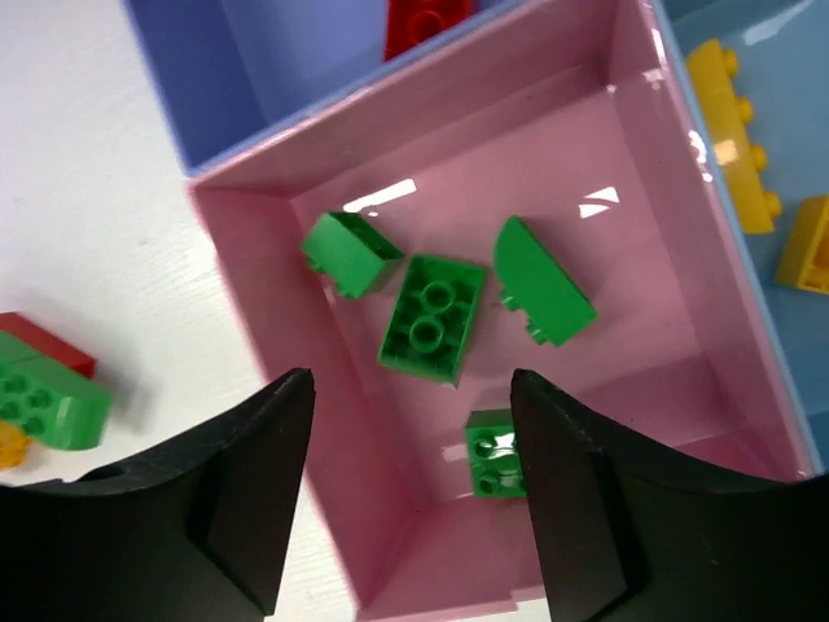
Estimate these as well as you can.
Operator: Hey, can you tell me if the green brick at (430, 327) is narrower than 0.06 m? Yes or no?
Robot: yes
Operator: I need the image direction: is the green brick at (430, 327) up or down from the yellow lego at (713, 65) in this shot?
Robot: down
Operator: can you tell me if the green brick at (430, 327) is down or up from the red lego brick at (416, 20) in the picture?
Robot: down
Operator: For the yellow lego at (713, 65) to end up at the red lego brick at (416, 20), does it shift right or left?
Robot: left
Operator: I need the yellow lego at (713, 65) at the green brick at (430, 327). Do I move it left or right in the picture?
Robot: left
